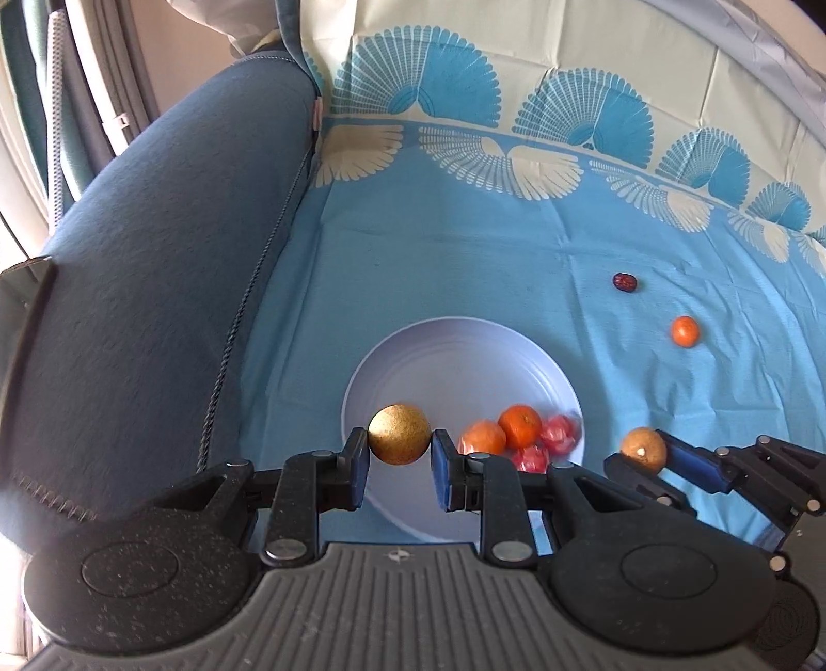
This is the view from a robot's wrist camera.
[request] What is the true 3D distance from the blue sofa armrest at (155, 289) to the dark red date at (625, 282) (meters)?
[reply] 0.470 meters.
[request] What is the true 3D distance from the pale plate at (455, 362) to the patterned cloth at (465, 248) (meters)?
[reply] 0.159 meters.
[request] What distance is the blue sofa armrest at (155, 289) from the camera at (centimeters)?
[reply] 21.6 centimeters.
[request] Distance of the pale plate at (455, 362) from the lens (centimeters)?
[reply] 33.4 centimeters.
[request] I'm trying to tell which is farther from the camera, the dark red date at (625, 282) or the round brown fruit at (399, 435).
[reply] The dark red date.
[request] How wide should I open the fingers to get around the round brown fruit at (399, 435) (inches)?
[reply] 0.9 inches.
